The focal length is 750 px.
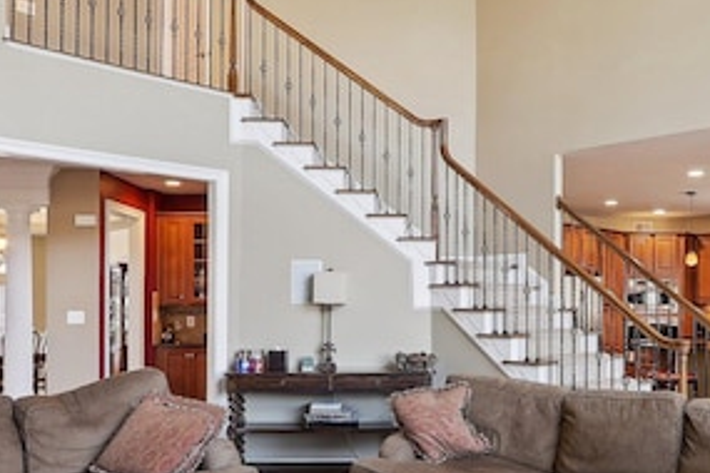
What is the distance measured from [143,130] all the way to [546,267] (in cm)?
343

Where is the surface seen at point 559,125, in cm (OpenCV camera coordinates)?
(179, -95, 639)

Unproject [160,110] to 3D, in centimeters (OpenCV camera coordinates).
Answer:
(-140, -90, 590)

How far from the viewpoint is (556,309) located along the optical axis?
6076mm

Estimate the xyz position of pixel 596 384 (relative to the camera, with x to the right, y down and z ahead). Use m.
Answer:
(1.90, 1.17, 5.56)

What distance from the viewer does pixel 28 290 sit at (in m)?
8.11

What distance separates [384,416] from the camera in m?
5.76

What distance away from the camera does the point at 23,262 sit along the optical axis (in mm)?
8081

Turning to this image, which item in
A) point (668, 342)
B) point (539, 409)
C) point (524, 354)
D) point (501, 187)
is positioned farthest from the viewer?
point (501, 187)

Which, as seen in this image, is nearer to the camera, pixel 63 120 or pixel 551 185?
pixel 63 120

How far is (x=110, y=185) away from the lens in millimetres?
7953

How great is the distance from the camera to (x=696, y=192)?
27.3 feet

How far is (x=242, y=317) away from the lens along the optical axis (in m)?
6.14

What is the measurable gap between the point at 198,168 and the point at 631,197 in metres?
5.43

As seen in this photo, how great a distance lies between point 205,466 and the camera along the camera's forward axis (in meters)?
3.89

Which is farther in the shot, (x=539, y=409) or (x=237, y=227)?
(x=237, y=227)

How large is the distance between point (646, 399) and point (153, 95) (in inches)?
164

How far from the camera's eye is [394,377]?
221 inches

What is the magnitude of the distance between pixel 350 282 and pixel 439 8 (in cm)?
297

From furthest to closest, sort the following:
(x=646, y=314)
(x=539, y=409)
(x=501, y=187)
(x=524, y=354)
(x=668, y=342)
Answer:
(x=646, y=314) → (x=501, y=187) → (x=524, y=354) → (x=668, y=342) → (x=539, y=409)

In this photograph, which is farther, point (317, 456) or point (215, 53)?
point (215, 53)

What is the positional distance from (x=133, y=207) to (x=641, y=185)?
18.3ft

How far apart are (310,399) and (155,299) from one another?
3674mm
